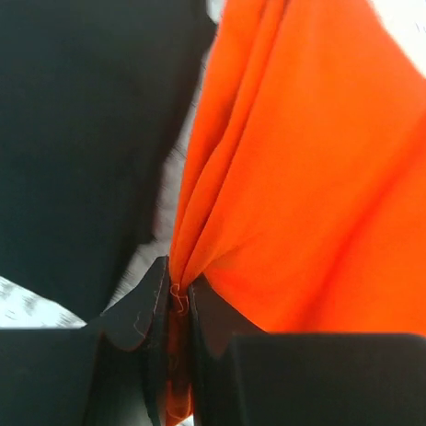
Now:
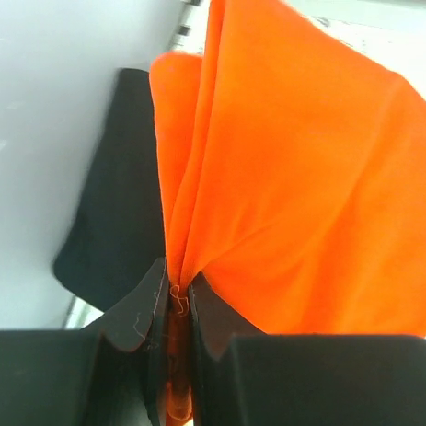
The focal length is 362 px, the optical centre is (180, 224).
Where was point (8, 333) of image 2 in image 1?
on the gripper
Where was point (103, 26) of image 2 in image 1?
out of view
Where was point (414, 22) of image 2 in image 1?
out of view
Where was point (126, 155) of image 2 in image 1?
out of view
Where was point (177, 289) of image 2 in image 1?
moved
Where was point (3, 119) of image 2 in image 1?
out of view
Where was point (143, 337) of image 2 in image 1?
on the gripper
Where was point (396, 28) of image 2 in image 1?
out of view
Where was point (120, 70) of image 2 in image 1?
out of view
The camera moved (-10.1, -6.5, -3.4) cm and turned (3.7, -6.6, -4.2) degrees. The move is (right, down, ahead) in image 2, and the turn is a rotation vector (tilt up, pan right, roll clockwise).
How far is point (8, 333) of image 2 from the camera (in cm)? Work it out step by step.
Same point in image 1: it moves with the camera, so can't triangulate
Depth ≈ 3.4 cm
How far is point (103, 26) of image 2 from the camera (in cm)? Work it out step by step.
Same point in image 1: out of view, so can't triangulate
Depth ≈ 28.7 cm
